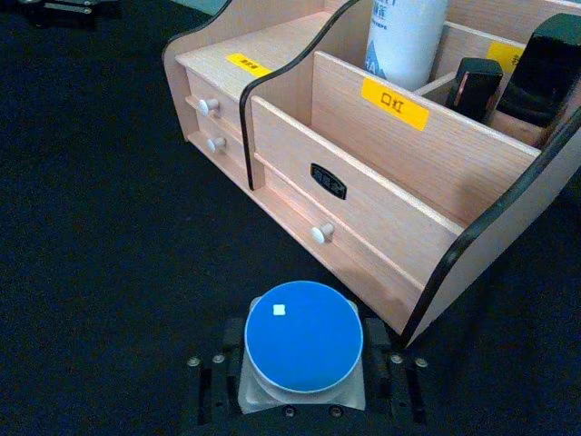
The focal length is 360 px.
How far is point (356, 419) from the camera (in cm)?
10.0
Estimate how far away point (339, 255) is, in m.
0.250
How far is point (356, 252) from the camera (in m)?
0.237
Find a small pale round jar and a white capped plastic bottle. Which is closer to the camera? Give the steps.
Small pale round jar: pixel (304, 338), depth ≈ 14.6 cm
White capped plastic bottle: pixel (405, 36), depth ≈ 21.0 cm
Depths: 14.6 < 21.0
Answer: small pale round jar
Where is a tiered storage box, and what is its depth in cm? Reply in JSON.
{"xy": [380, 196], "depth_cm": 18.2}
